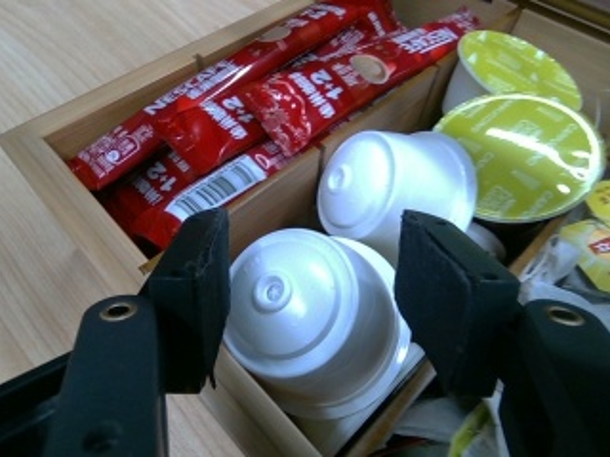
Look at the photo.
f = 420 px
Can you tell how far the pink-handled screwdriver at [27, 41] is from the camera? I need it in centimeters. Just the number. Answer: Not in frame
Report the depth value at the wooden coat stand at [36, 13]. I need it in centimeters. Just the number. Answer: No wooden coat stand visible
Locate a white capsule with one point. Answer: [305, 315]
